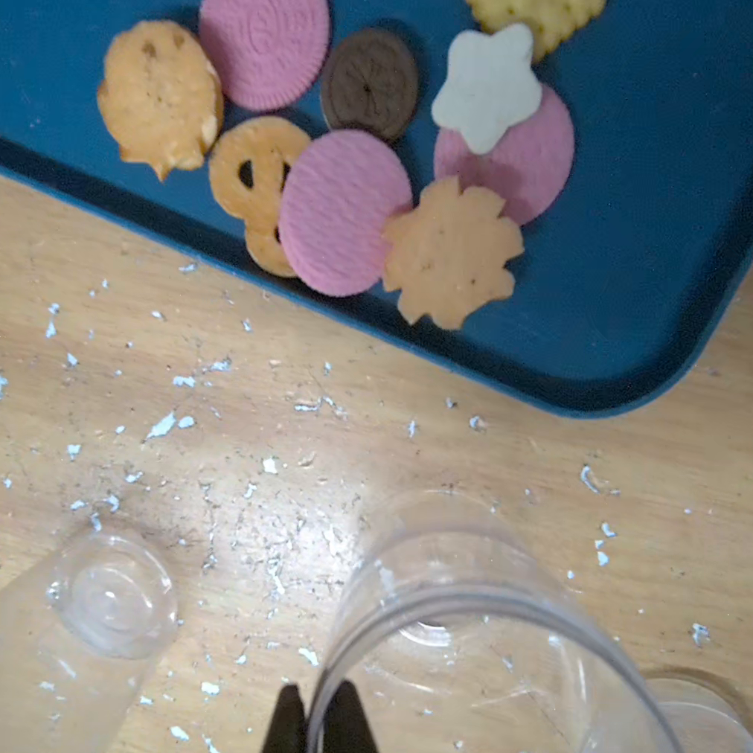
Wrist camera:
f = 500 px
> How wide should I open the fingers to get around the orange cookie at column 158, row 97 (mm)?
40 mm
